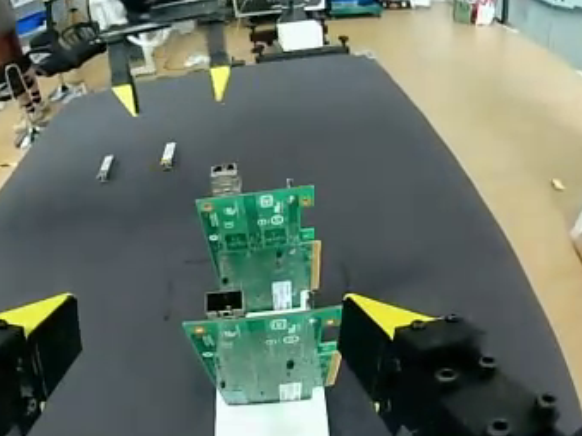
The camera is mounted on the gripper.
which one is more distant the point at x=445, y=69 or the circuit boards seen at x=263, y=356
the point at x=445, y=69
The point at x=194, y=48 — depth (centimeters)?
about 258.1 centimeters
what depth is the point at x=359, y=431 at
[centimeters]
about 22.6 centimeters
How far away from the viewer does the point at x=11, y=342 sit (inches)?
about 2.2 inches
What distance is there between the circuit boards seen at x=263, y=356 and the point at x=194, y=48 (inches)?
about 113.7 inches
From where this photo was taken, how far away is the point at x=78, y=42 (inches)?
about 66.7 inches
